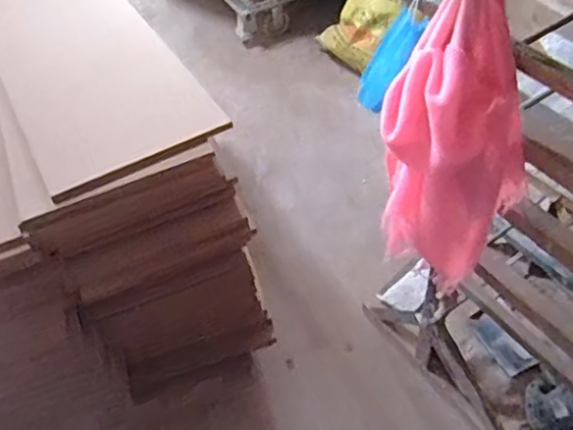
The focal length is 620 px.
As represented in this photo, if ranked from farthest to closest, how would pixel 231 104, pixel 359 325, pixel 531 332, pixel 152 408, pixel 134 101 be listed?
pixel 231 104 > pixel 359 325 > pixel 152 408 > pixel 531 332 > pixel 134 101

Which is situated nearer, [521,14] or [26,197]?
[26,197]

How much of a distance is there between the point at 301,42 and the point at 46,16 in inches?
53.60

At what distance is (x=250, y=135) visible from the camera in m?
2.220

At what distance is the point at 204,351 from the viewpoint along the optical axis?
4.504 ft

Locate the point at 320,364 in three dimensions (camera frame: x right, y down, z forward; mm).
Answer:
(87, 365, 1587)

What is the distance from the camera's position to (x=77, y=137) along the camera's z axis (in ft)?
3.380

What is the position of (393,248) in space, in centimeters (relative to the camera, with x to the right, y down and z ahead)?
(20.1, 5.9, 114.9)

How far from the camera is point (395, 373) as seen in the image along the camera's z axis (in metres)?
1.536

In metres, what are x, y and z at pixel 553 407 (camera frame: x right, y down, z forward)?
(0.600, 0.425, 1.412)

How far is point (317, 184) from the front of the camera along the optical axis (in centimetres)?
203.6

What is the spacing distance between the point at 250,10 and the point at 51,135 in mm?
1555

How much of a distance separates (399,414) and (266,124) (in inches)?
45.18

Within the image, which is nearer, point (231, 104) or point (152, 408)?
point (152, 408)

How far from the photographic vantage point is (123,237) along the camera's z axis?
104.2cm

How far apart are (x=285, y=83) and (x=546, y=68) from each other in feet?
5.343

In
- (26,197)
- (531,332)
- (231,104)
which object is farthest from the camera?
(231,104)

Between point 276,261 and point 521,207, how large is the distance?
94.2cm

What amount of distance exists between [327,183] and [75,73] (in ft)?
3.346

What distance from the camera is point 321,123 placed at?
2.162 metres

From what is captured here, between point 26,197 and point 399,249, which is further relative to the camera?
point 399,249

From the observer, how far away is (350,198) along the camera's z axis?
1.918 m

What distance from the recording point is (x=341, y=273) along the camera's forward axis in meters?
1.759
